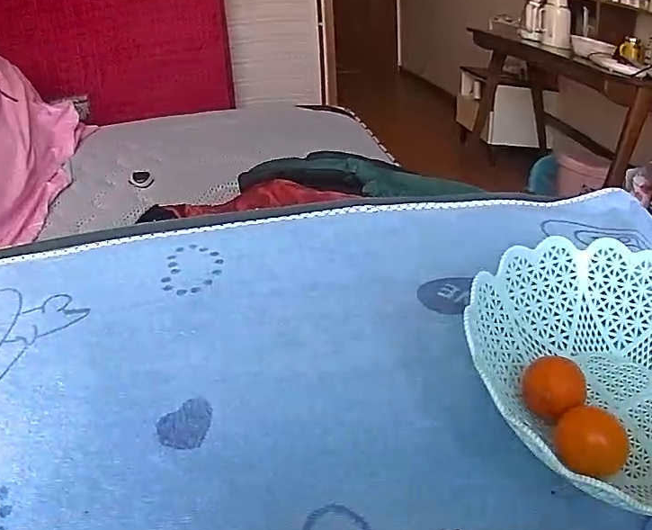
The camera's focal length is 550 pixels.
The z-distance from the camera to the blue cloth near 92,443 is 26.9 cm.
Of pixel 369,506 and pixel 613,406, the camera is closer to pixel 369,506.
Measured from the camera, pixel 291,57 is 327.1 cm away.
The z-distance from the camera to pixel 370,85 is 458.3 cm.
In this photo, of pixel 88,454 and pixel 418,157, the one closer to the camera is pixel 88,454.
The distance between the lens and pixel 366,261 is 44.5 cm.
